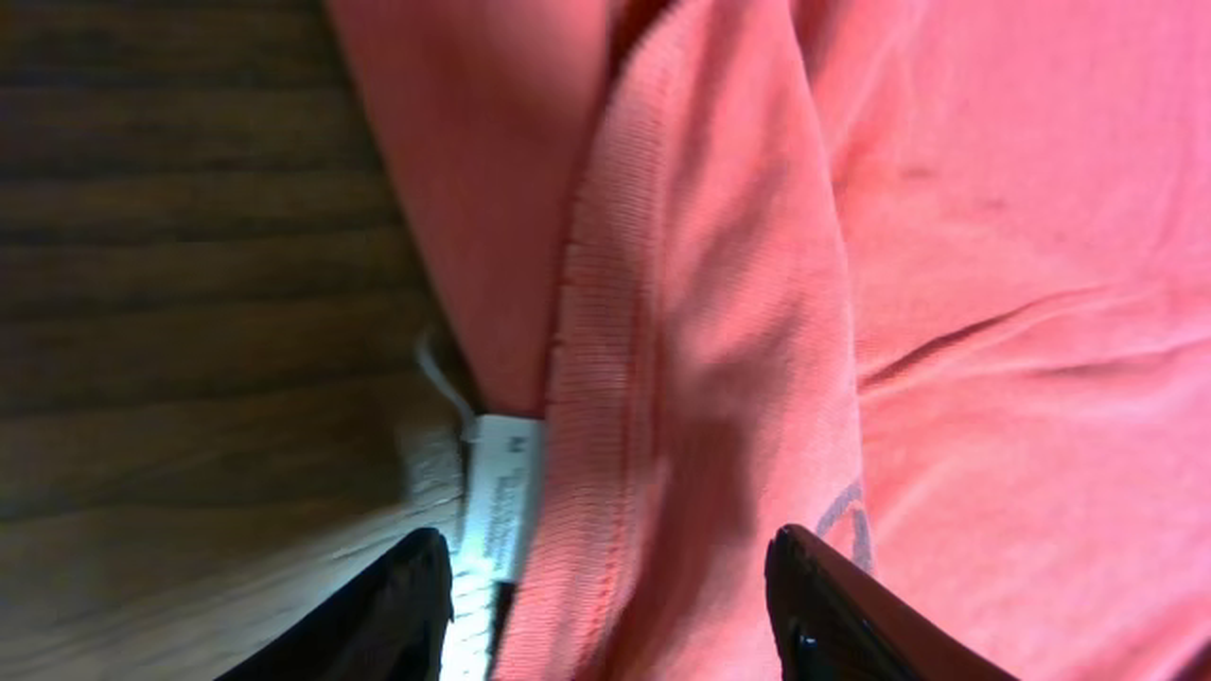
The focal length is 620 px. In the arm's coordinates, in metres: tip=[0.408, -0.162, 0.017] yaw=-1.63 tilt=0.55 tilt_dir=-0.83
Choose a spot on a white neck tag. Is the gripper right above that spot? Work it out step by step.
White neck tag: at (506, 454)
Where the gripper would land: (567, 521)
Error right in the image ≈ -0.010 m
Error up in the image ≈ 0.012 m
Image right, in the arm's axes = (cos(yaw), sin(yaw)) = (cos(-1.63), sin(-1.63)) = (-0.059, -0.998)
Image up, in the arm's axes = (-sin(yaw), cos(yaw)) = (0.998, -0.059)
Move = error right · image right + error up · image up = -0.010 · (-0.059, -0.998) + 0.012 · (0.998, -0.059) = (0.013, 0.009) m
New position = tip + move = (0.408, -0.162) + (0.013, 0.009) = (0.421, -0.153) m
Length of the move = √(0.013² + 0.009²) = 0.016 m
Lined up (within 0.02 m)? 0.016 < 0.02, so yes
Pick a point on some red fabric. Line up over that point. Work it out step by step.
Red fabric: at (801, 218)
Where the gripper would land: (567, 521)
Error right in the image ≈ 0.048 m
Error up in the image ≈ 0.057 m
Image right, in the arm's axes = (cos(yaw), sin(yaw)) = (cos(-1.63), sin(-1.63)) = (-0.059, -0.998)
Image up, in the arm's axes = (-sin(yaw), cos(yaw)) = (0.998, -0.059)
Move = error right · image right + error up · image up = 0.048 · (-0.059, -0.998) + 0.057 · (0.998, -0.059) = (0.054, -0.051) m
New position = tip + move = (0.408, -0.162) + (0.054, -0.051) = (0.462, -0.213) m
Length of the move = √(0.054² + (-0.051)²) = 0.074 m
Lined up to begin with (within 0.02 m)? 0.074 ≥ 0.02, so no
